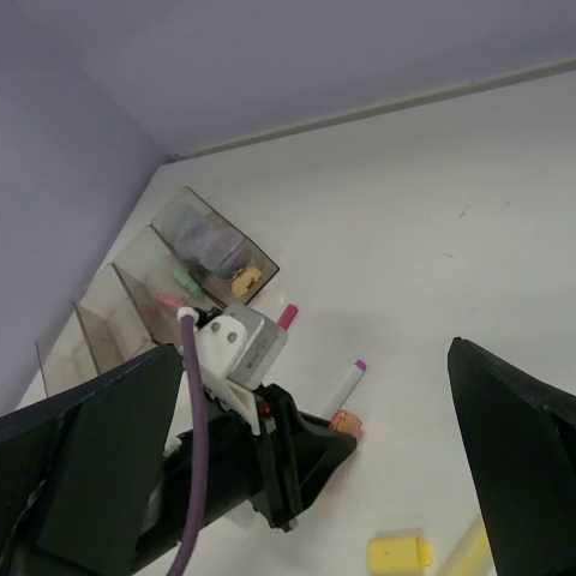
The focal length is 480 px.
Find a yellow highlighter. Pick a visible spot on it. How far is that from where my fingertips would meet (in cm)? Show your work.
Where the fingertips would meet: at (313, 352), depth ≈ 14.9 cm
Yellow highlighter: at (397, 555), depth ≈ 32.7 cm
Forward = object depth − fingertip depth = 32.7 − 14.9 = 17.8 cm
Right of the fingertips ≈ 5.2 cm
Down from the fingertips ≈ 16.4 cm
Straight-line distance = √(forward² + right² + down²) = √(17.8² + 5.2² + 16.4²) = 24.8 cm
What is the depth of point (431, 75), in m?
0.629
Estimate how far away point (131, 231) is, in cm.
84.6
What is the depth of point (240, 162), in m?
0.778
